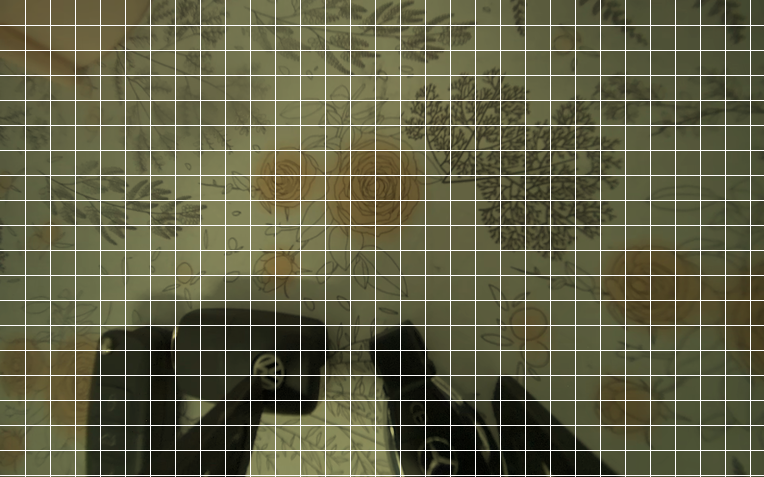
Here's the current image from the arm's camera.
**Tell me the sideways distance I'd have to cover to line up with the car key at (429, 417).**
Right 0.7 inches

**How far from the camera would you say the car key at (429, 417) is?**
About 3.5 inches

